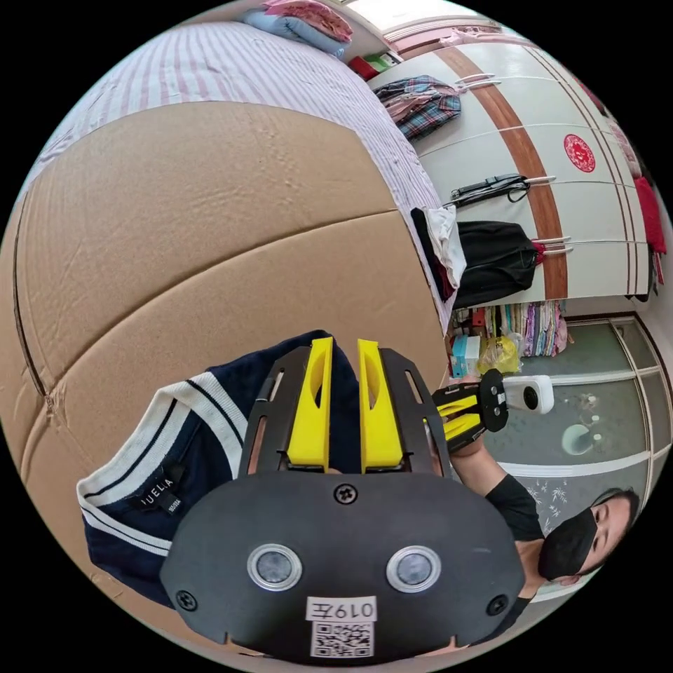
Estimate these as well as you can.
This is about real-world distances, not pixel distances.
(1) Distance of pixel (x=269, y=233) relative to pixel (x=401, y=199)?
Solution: 25.5 in
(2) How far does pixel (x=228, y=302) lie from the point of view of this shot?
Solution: 8.1 in
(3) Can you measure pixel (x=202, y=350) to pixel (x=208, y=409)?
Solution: 2.5 in
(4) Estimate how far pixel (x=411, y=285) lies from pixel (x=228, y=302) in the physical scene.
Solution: 19.9 in
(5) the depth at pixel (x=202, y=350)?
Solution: 7.1 in
